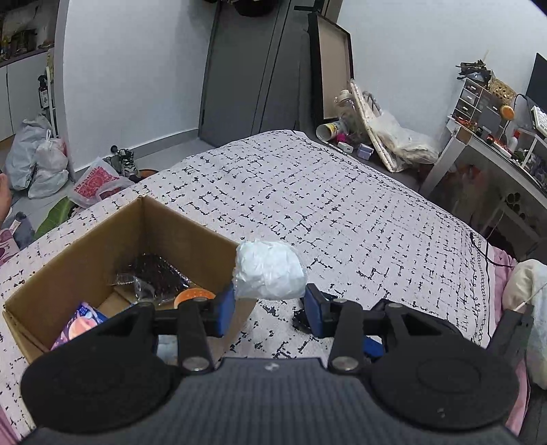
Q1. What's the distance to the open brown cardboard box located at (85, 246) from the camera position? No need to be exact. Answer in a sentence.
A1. The open brown cardboard box located at (85, 246) sits about 8 inches away.

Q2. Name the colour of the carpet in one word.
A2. Grey

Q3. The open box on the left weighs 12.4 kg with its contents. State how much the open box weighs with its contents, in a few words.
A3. 12.4 kg

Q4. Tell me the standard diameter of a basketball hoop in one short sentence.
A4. A standard basketball hoop is 18 inches (about 46 cm) in diameter.

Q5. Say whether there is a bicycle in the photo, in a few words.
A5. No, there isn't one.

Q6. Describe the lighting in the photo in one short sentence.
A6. The scene is brightly and fairly evenly lit.

